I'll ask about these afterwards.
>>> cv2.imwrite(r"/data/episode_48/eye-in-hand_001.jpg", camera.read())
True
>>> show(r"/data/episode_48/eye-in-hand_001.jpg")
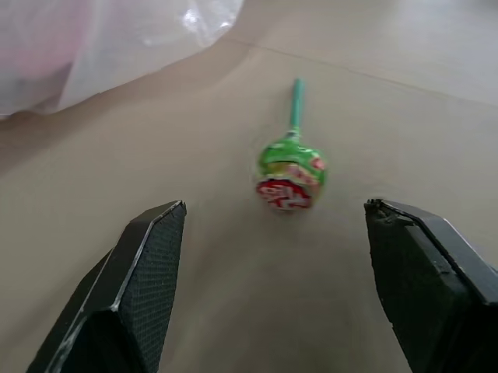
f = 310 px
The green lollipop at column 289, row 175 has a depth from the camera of 10.1 centimeters.
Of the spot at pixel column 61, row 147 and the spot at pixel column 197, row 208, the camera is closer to the spot at pixel column 197, row 208.
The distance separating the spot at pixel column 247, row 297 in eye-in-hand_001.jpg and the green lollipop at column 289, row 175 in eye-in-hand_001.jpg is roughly 4.1 centimeters.
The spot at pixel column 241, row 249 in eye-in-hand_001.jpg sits 10.5 centimeters from the camera.
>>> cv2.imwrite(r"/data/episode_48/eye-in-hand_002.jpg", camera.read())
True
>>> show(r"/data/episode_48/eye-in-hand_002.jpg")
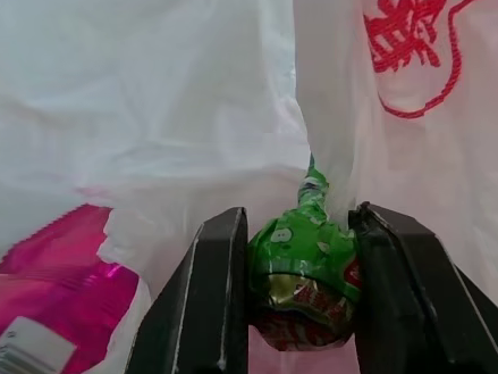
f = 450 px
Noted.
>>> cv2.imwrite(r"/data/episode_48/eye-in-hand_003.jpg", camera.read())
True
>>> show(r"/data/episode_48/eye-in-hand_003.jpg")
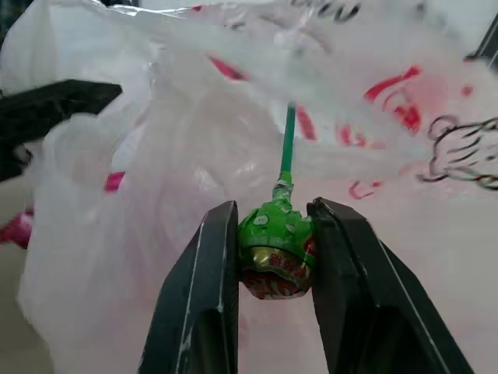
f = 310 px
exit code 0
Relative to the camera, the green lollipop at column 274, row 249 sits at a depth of 7.7 centimeters.
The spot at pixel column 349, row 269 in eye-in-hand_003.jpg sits 6.4 centimeters from the camera.
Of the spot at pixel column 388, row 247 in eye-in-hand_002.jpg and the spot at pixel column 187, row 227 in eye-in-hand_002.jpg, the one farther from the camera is the spot at pixel column 187, row 227 in eye-in-hand_002.jpg.
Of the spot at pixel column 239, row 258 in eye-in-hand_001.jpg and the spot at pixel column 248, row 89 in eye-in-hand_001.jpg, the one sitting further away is the spot at pixel column 248, row 89 in eye-in-hand_001.jpg.
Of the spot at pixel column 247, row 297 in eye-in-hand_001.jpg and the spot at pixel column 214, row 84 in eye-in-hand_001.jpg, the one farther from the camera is the spot at pixel column 214, row 84 in eye-in-hand_001.jpg.
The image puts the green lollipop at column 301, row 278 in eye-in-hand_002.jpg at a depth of 7.6 centimeters.
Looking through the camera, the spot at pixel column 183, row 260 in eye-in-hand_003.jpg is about 6.8 centimeters away.
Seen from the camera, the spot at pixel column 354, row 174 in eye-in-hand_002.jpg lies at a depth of 8.6 centimeters.
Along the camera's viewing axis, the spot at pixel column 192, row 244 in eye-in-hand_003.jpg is 7.2 centimeters out.
